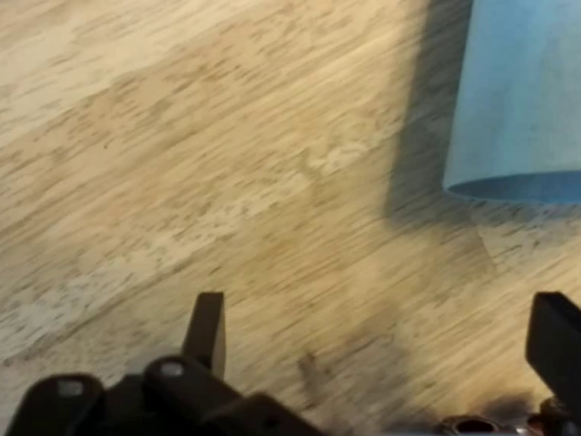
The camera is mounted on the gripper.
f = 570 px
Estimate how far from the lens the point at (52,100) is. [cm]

19.1

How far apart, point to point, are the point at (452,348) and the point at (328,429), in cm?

5.8

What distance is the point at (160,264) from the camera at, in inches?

7.9

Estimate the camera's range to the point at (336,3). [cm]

20.5

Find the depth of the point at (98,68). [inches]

7.6

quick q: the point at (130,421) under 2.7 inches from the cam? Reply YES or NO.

NO

